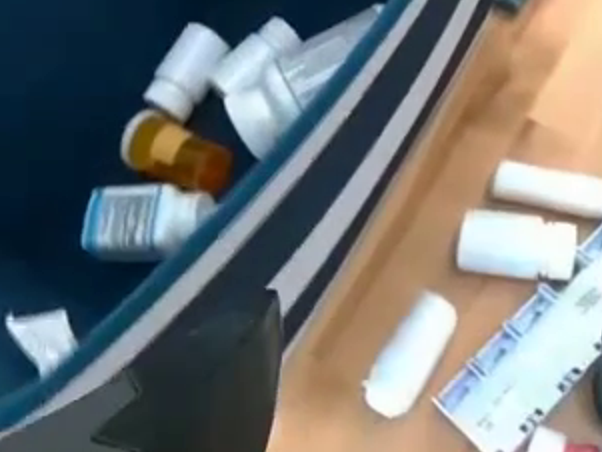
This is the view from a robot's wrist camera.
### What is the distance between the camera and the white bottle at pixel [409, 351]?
In camera coordinates, the white bottle at pixel [409, 351] has a depth of 15.7 inches.

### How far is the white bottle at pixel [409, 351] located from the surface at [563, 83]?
The white bottle at pixel [409, 351] and the surface at [563, 83] sit about 8.9 inches from each other.

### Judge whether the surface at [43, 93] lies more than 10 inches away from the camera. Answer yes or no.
Yes.

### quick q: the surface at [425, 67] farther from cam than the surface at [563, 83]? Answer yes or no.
No.

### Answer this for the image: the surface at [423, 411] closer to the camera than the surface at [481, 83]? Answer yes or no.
Yes.

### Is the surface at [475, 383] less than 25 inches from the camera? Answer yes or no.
Yes.

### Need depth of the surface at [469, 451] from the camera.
The surface at [469, 451] sits 15.2 inches from the camera.

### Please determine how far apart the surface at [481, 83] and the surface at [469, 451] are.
The distance from the surface at [481, 83] to the surface at [469, 451] is 10.3 inches.

